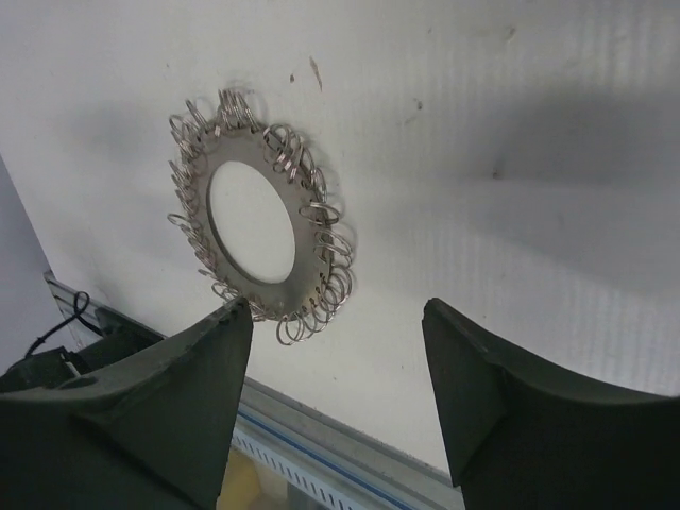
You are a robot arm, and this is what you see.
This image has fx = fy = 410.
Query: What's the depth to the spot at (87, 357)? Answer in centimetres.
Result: 47.0 cm
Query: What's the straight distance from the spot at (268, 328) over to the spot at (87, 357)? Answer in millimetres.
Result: 288 mm
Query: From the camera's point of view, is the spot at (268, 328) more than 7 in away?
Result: yes
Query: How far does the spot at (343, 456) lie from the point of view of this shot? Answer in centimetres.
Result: 32.4 cm
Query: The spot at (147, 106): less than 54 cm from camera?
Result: yes
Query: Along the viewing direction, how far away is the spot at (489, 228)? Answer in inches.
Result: 6.9 in
